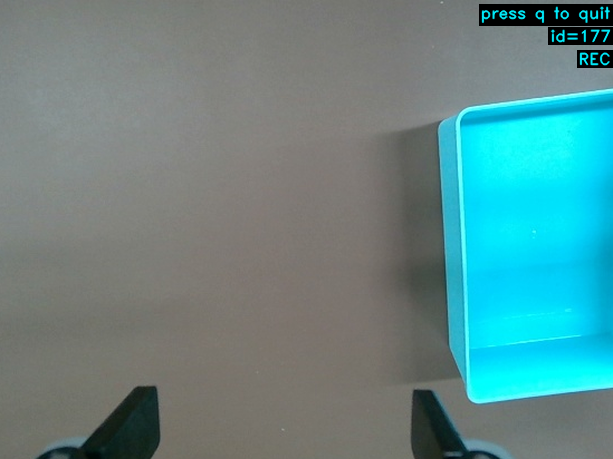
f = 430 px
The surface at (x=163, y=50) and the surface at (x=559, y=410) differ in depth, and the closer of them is the surface at (x=163, y=50).
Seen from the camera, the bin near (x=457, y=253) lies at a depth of 45.8 centimetres.
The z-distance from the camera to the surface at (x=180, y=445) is 61.0 centimetres.
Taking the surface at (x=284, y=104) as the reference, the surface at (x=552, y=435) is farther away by 8.6 centimetres.
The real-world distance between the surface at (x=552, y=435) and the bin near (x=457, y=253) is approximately 35.4 centimetres.
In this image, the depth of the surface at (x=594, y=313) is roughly 54.7 centimetres.
